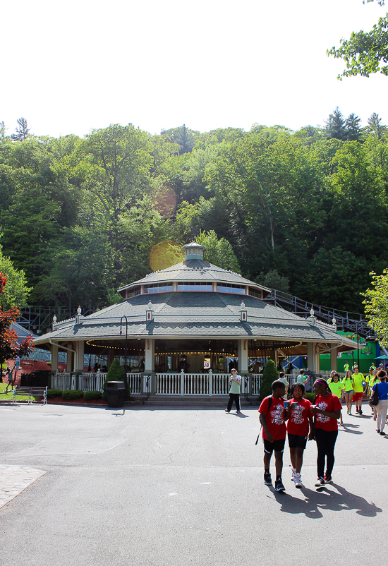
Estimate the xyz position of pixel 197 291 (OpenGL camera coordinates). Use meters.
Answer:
(0.21, -0.59, -32.47)

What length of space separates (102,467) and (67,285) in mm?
49416

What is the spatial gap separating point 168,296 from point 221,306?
4048 millimetres

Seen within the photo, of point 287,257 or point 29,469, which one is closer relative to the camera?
point 29,469

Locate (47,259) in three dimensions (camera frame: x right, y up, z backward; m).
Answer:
(-18.32, 2.96, -60.34)

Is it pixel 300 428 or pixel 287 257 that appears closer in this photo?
pixel 300 428

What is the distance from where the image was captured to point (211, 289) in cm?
3266

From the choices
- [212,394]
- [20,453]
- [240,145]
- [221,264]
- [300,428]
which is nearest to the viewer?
[300,428]

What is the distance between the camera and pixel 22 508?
6.76 m

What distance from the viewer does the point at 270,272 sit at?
56531mm

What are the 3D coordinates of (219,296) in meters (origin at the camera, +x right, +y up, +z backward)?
(1.66, -0.86, -31.88)

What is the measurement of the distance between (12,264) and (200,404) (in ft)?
125

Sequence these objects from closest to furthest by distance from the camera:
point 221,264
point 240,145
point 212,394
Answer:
point 212,394
point 221,264
point 240,145

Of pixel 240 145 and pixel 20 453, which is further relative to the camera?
pixel 240 145

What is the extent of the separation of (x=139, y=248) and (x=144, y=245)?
4.03 feet

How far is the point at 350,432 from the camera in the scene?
14641 mm

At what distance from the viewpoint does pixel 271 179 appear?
63406 millimetres

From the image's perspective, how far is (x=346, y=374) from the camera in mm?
19328

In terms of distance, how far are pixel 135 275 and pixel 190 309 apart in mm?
32226

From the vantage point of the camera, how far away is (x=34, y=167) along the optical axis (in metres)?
67.5

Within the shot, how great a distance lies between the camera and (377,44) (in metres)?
14.3

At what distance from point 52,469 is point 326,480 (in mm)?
5031

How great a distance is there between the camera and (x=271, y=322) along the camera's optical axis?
28578mm
